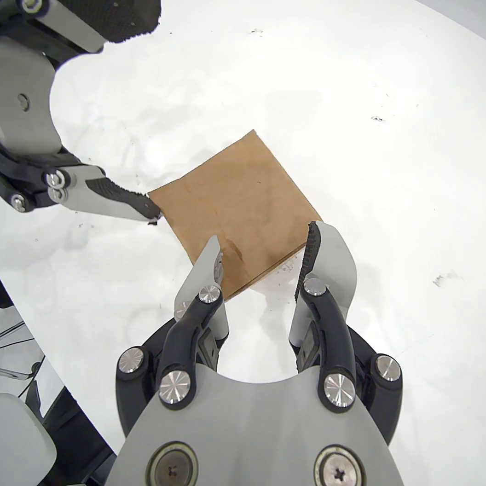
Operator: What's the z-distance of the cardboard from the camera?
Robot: ~129 mm
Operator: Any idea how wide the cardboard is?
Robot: ~73 mm
